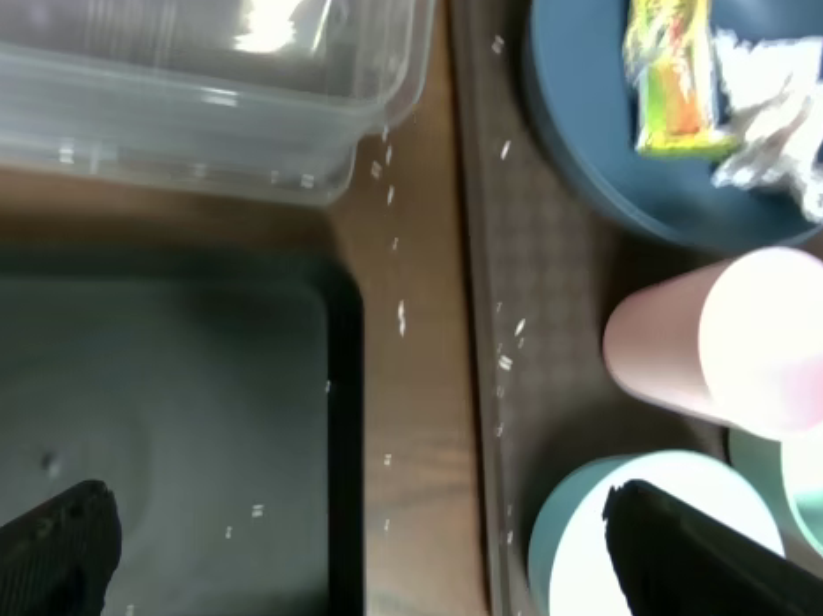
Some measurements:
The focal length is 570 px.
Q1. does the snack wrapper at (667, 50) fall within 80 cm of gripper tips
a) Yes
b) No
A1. a

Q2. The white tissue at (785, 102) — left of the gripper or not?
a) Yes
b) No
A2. b

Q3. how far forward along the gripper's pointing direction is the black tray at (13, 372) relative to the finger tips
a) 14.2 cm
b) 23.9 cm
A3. a

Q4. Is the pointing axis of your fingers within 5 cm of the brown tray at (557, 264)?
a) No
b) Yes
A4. a

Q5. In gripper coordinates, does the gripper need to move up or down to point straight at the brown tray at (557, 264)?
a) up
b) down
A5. b

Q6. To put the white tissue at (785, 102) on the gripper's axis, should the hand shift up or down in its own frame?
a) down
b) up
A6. b

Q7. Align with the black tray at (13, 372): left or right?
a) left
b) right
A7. a

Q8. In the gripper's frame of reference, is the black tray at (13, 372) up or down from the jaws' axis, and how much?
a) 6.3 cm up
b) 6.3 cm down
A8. b

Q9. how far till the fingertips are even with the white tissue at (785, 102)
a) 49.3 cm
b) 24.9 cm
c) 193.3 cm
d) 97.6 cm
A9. b

